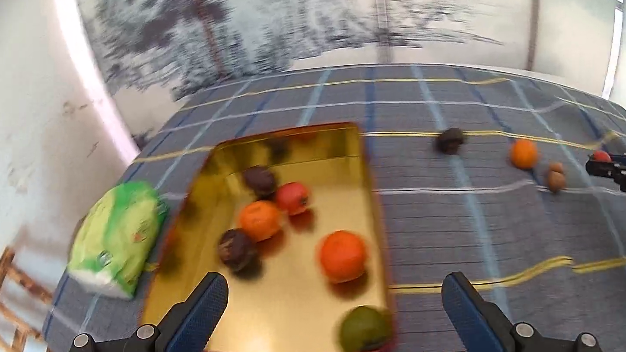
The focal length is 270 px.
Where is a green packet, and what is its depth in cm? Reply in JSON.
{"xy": [119, 236], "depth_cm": 20.6}
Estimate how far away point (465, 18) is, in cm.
56.6
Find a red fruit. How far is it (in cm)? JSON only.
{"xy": [292, 197], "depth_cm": 24.1}
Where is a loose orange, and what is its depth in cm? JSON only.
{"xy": [523, 153], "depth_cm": 24.9}
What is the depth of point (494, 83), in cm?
45.2
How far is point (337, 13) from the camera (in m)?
0.598
